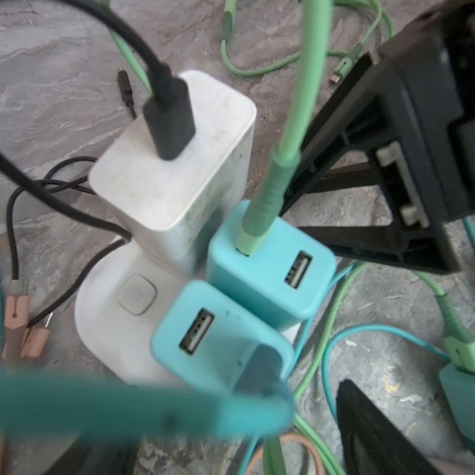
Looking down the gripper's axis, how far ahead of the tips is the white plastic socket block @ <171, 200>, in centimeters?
Close to 1.4 cm.

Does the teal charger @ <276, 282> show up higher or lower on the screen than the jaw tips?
In the image, the teal charger @ <276, 282> appears higher than the jaw tips.

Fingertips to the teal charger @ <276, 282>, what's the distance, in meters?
Looks like 0.042 m.

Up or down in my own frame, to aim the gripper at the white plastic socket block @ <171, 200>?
Move the gripper up.

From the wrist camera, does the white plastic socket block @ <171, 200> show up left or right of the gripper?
Left, no doubt.

